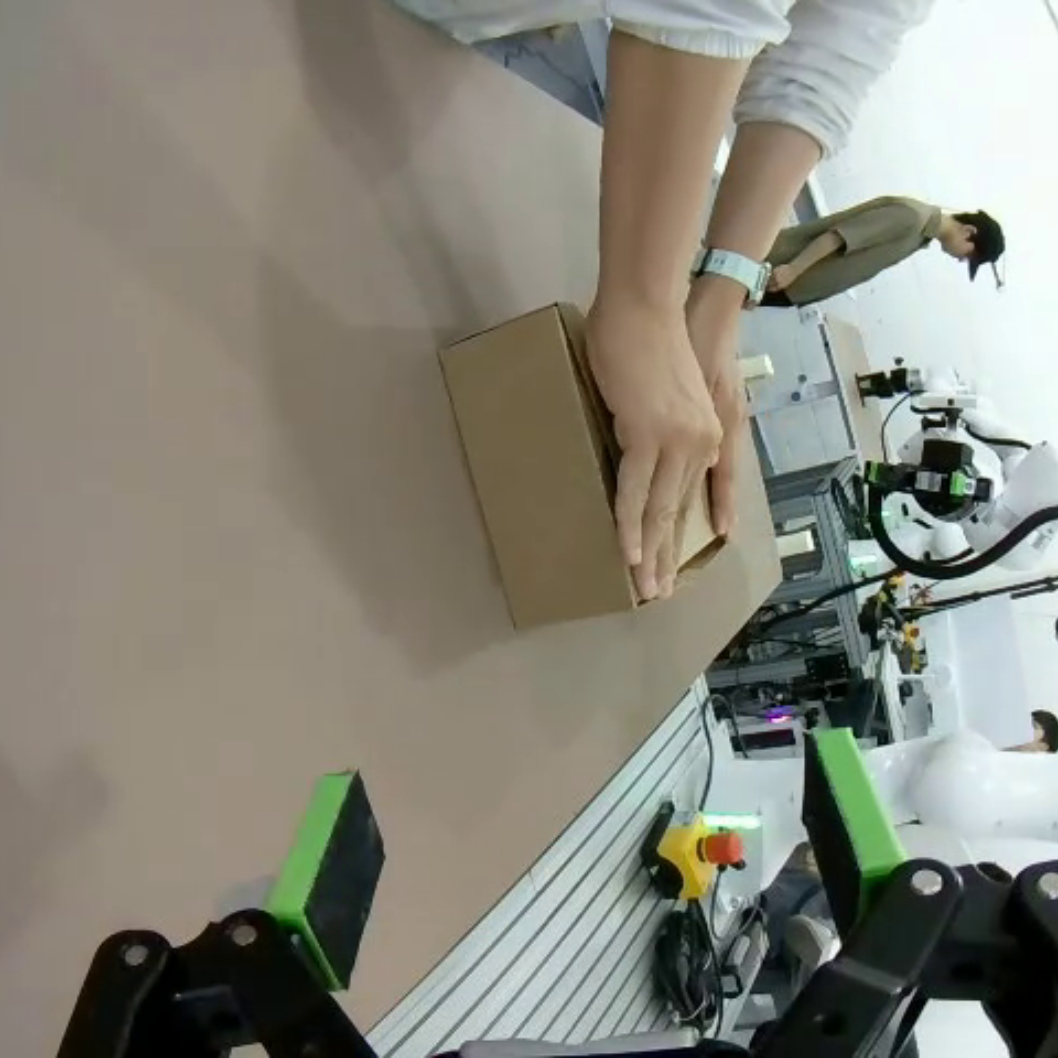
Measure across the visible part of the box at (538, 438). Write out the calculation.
True span ≈ 17.6 cm
Endpoints: (507, 325), (587, 616)
Apparent span = √((587 − 507)² + (616 − 325)²) = 302 px
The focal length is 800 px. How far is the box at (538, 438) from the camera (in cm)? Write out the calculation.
Depth = focal length × true span / apparent span = 800 × 17.6 / 302 = 46.6 cm
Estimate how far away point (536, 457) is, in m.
0.459
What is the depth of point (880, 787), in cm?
90.7
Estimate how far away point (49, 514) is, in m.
0.239
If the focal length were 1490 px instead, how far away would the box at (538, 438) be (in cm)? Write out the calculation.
Depth = focal length × true span / apparent span = 1490 × 17.6 / 302 = 86.8 cm
